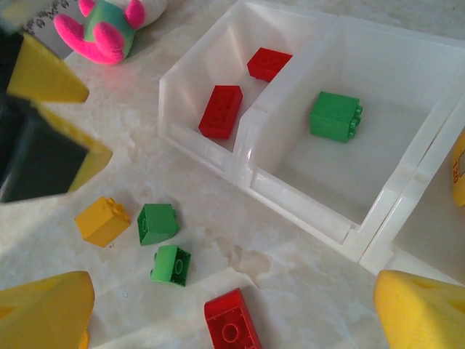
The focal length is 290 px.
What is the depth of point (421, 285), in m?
0.079
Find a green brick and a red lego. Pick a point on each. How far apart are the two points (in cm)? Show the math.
Green brick: pixel (335, 114), depth: about 26.9 cm
Red lego: pixel (231, 329), depth: about 22.4 cm
Gap in the image plane: about 20.3 cm
Depth gap = 26.9 - 22.4 = 4.5 cm
Distance = sqrt(gap in the image plane^2 + depth gap^2) = sqrt(20.3^2 + 4.5^2) = 20.8 cm
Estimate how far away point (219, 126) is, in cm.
31.8
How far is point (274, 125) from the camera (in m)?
0.246
